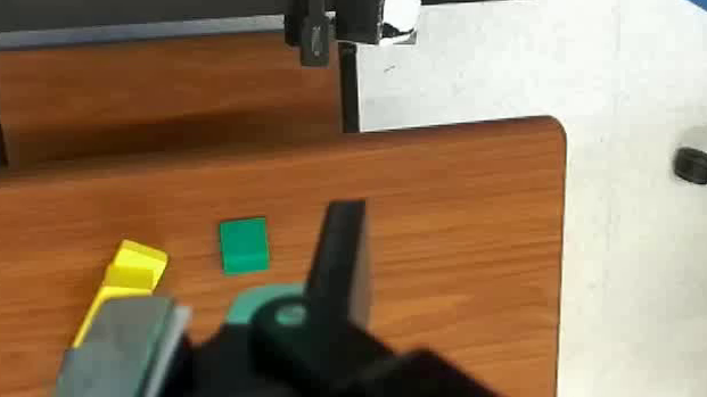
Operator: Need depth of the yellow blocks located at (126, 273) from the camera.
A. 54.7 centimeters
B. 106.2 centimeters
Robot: A
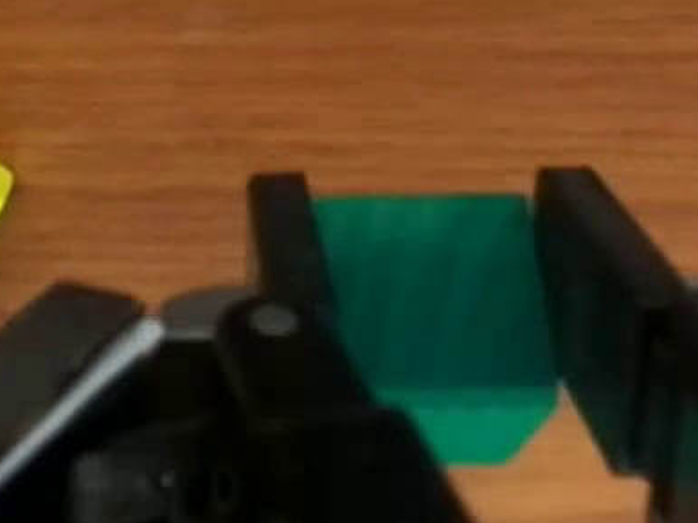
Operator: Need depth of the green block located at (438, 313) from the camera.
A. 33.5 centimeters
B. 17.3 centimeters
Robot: B
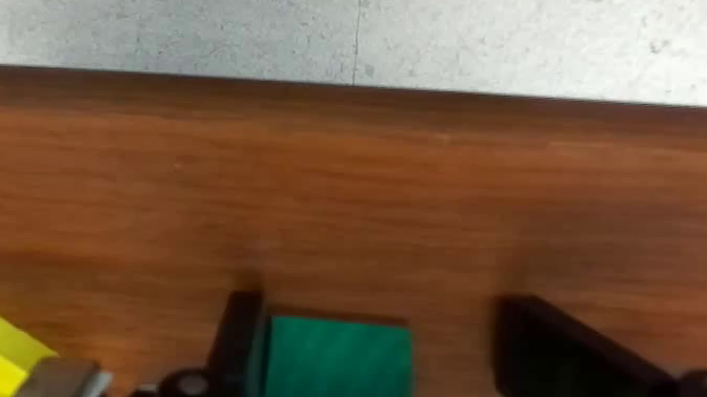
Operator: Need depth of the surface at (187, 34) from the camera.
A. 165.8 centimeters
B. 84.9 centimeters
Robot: B
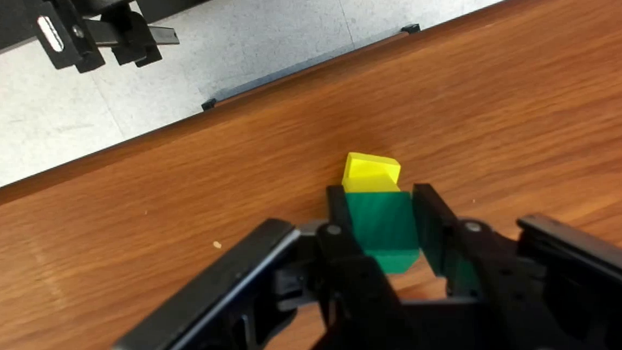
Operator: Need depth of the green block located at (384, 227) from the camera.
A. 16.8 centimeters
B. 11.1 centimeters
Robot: A
